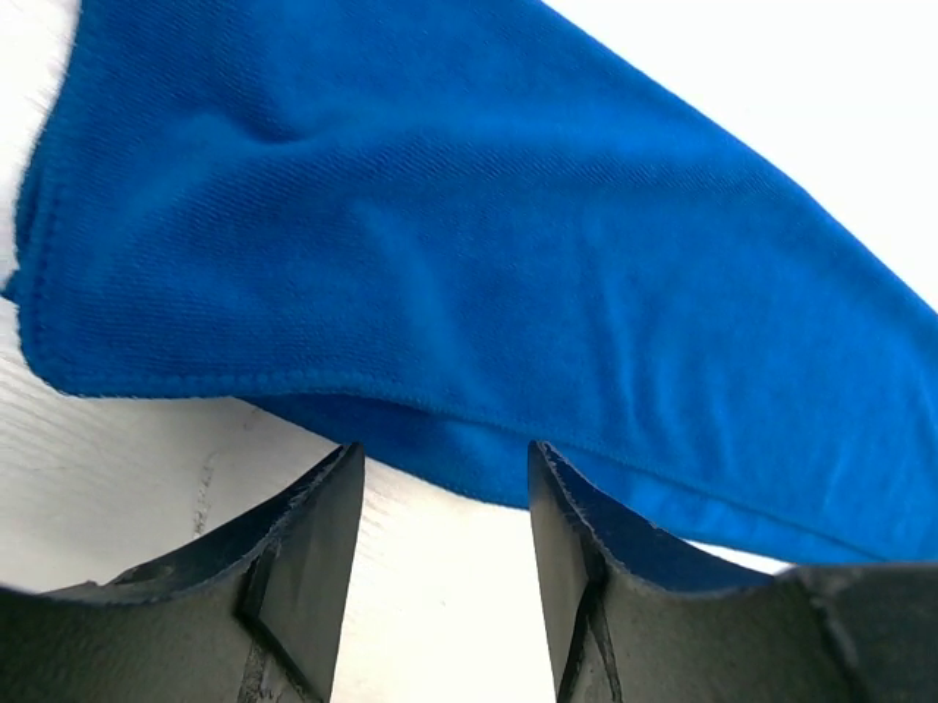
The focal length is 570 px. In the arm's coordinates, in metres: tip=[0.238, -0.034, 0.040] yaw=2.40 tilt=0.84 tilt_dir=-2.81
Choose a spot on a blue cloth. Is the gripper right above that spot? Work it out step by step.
Blue cloth: pixel (421, 227)
Spot straight below the gripper: (406, 426)
Error right in the picture: about 0.004 m
Error up in the picture: about 0.059 m
Picture right, in the arm's axes = (cos(yaw), sin(yaw)) = (cos(2.40), sin(2.40)) = (-0.737, 0.675)
Picture up, in the arm's axes = (-sin(yaw), cos(yaw)) = (-0.675, -0.737)
Move = error right * picture right + error up * picture up = 0.004 * (-0.737, 0.675) + 0.059 * (-0.675, -0.737) = (-0.043, -0.041) m
Goal = tip + move = (0.238, -0.034) + (-0.043, -0.041) = (0.195, -0.075) m
Length of the move = sqrt((-0.043)^2 + (-0.041)^2) = 0.059 m
Lined up (within 0.02 m)? 0.059 >= 0.02, so no
